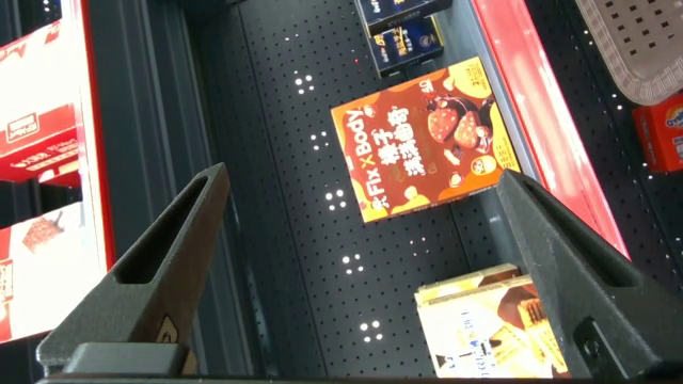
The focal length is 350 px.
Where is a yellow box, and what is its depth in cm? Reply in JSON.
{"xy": [491, 326], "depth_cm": 35.3}
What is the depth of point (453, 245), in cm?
56.6
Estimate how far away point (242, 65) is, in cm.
67.8
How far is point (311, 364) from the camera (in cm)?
59.6
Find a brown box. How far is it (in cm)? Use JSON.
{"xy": [428, 139], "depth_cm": 37.2}
